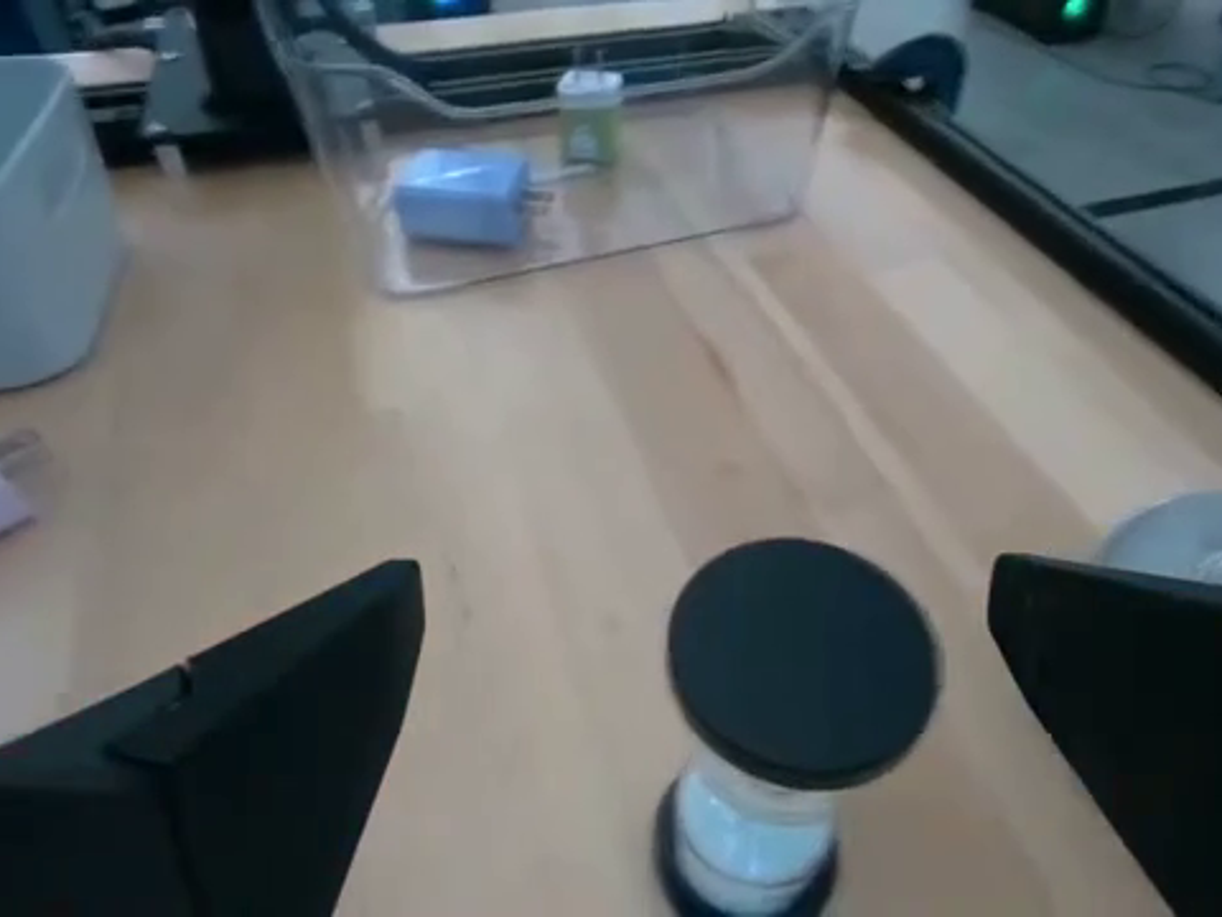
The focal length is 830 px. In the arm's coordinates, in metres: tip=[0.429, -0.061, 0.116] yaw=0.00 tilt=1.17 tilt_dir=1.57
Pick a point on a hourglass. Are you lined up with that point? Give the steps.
Hourglass: pixel (800, 689)
Spot straight below the gripper: (706, 719)
Error right in the picture ≈ 0.016 m
Error up in the picture ≈ 0.005 m
Picture right, in the arm's axes = (cos(yaw), sin(yaw)) = (cos(0.00), sin(0.00)) = (1.000, 0.000)
Picture up, in the arm's axes = (-sin(yaw), cos(yaw)) = (0.000, 1.000)
Move = error right * picture right + error up * picture up = 0.016 * (1.000, 0.000) + 0.005 * (0.000, 1.000) = (0.016, 0.005) m
Target = tip + move = (0.429, -0.061) + (0.016, 0.005) = (0.445, -0.056) m
Length of the move = sqrt(0.016^2 + 0.005^2) = 0.017 m
Lined up (within 0.02 m)? 0.017 < 0.02, so yes
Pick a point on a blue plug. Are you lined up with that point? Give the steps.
Blue plug: pixel (456, 189)
Spot straight below the gripper: (706, 719)
Error right in the picture ≈ -0.093 m
Error up in the picture ≈ 0.284 m
Picture right, in the arm's axes = (cos(yaw), sin(yaw)) = (cos(0.00), sin(0.00)) = (1.000, 0.000)
Picture up, in the arm's axes = (-sin(yaw), cos(yaw)) = (0.000, 1.000)
Move = error right * picture right + error up * picture up = -0.093 * (1.000, 0.000) + 0.284 * (0.000, 1.000) = (-0.093, 0.284) m
Target = tip + move = (0.429, -0.061) + (-0.093, 0.284) = (0.336, 0.223) m
Length of the move = sqrt((-0.093)^2 + 0.284^2) = 0.299 m
Lined up (within 0.02 m)? 0.299 >= 0.02, so no
